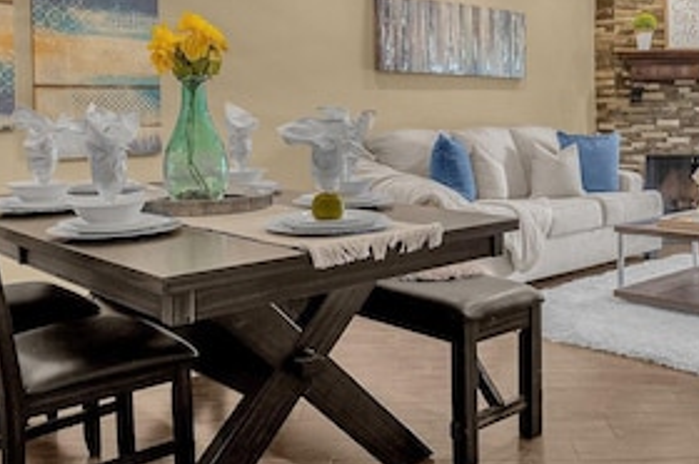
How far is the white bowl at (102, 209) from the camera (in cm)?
192.1
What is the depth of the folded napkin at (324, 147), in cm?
208.4
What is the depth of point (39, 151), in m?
2.553
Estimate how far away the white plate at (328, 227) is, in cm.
190.6
